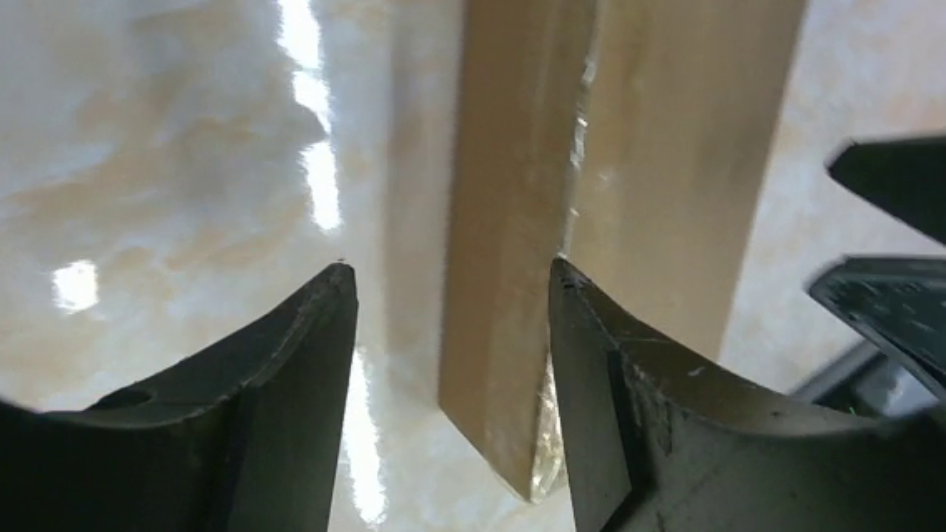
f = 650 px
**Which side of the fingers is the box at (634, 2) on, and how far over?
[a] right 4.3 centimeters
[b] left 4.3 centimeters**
a

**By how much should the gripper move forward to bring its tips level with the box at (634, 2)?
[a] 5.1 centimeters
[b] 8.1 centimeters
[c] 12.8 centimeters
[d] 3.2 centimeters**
a

